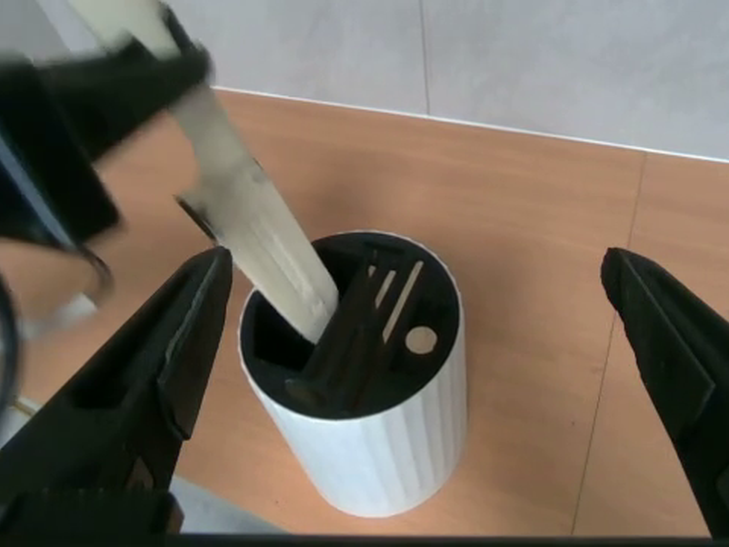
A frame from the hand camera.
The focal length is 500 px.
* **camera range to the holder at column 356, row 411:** 31.3 centimetres.
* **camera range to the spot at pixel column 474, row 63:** 63.4 centimetres.
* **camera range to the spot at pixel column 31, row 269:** 71.7 centimetres.
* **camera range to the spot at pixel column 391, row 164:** 69.8 centimetres.
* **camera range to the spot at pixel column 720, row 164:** 58.1 centimetres.
